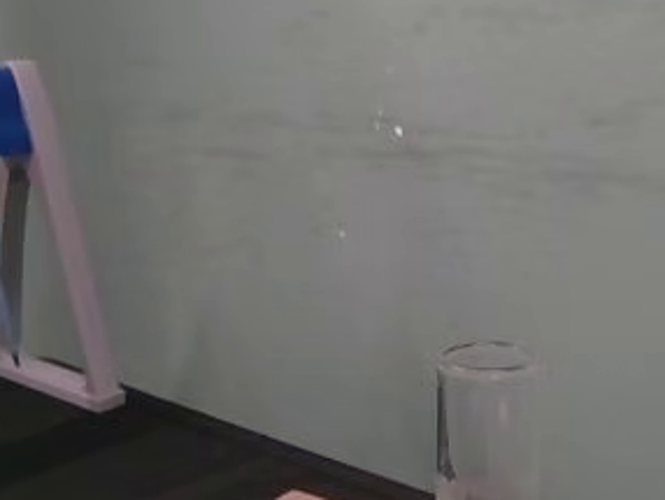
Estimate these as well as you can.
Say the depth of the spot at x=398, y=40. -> Depth: 34.6in.
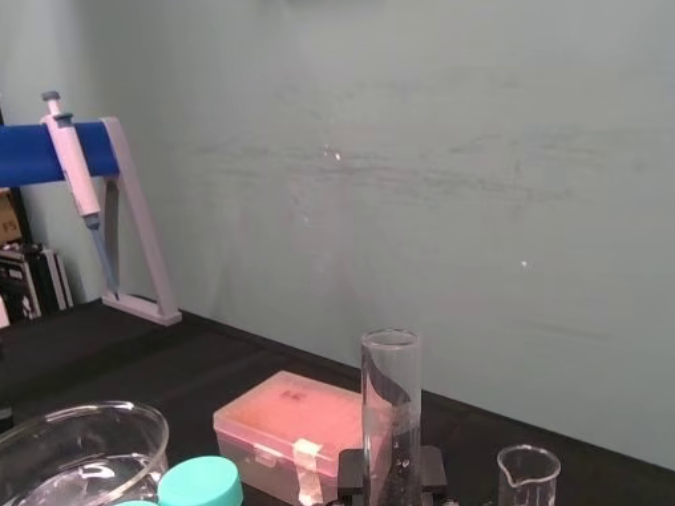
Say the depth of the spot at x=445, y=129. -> Depth: 29.1in.
